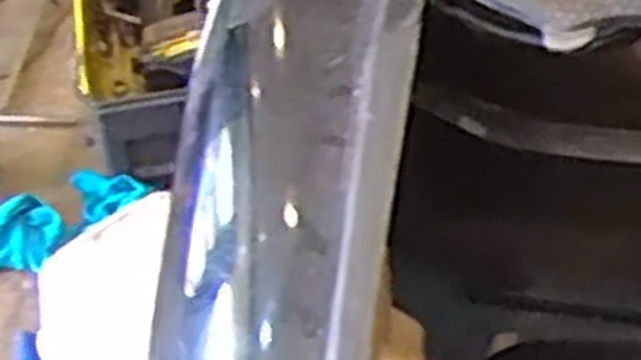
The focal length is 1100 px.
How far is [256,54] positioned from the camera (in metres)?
0.35

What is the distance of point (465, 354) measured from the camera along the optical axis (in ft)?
1.55

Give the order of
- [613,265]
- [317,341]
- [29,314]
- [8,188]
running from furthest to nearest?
[8,188]
[29,314]
[613,265]
[317,341]

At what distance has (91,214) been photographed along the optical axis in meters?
1.30

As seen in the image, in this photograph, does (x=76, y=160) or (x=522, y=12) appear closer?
(x=522, y=12)

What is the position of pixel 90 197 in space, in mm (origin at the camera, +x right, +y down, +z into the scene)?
(-277, 22, 1311)

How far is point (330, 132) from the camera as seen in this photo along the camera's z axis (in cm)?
33.3

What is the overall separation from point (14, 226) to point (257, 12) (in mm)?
976

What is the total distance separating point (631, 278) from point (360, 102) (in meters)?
0.20

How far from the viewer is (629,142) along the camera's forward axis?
38.2cm

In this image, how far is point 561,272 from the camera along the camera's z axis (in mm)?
483

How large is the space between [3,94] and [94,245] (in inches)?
19.84

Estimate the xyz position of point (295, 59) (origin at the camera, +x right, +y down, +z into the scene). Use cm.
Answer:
(-0.8, -3.8, 34.4)

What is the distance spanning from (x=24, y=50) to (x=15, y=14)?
0.408 ft

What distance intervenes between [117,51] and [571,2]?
121.1 cm

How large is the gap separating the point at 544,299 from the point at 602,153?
4.45 inches

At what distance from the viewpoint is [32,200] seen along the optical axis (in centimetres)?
129.2

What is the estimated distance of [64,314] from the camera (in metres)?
1.10

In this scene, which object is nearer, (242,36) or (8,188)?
(242,36)

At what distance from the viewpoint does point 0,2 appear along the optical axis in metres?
1.70

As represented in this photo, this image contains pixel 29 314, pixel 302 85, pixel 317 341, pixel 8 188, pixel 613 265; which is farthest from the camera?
pixel 8 188

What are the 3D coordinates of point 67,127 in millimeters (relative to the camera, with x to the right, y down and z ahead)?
(-331, -68, 1424)

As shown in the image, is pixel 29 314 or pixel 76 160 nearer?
pixel 29 314
